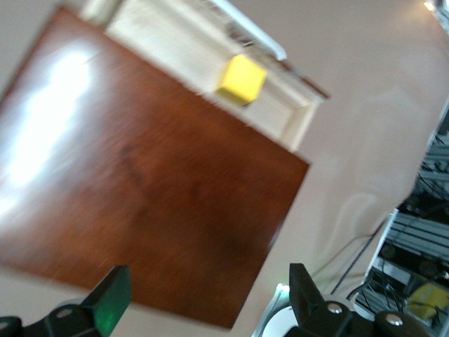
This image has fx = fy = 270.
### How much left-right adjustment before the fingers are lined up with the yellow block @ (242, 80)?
Right: 0.032 metres

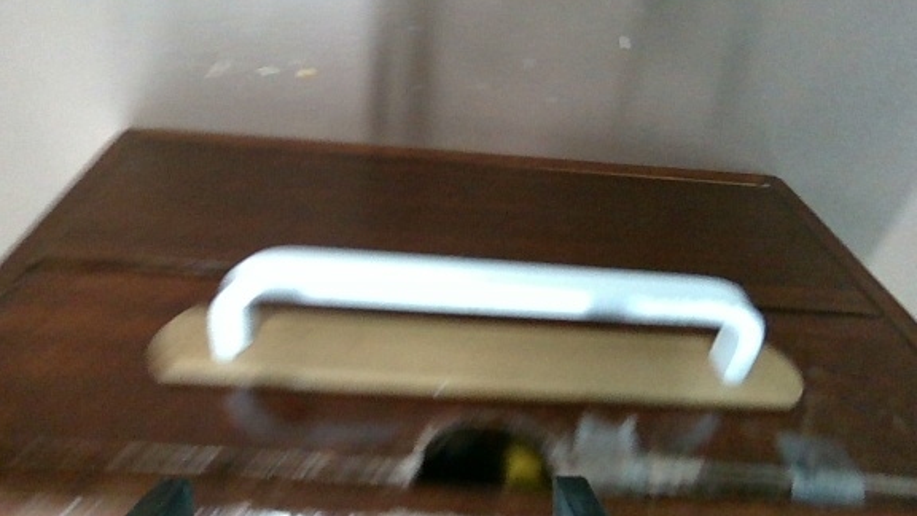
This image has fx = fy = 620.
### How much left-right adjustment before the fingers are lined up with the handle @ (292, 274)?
Left: 0.023 metres

